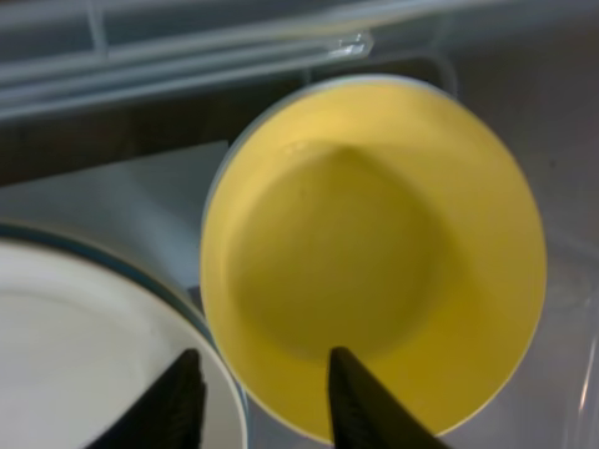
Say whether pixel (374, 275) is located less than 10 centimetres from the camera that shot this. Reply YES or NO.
NO
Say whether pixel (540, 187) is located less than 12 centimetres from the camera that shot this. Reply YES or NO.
NO
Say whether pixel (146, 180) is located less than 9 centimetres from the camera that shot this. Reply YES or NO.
NO
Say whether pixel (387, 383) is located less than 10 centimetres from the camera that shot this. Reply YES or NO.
NO
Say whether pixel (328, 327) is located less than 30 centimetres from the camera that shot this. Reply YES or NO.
YES
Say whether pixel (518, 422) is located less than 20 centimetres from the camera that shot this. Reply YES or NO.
NO
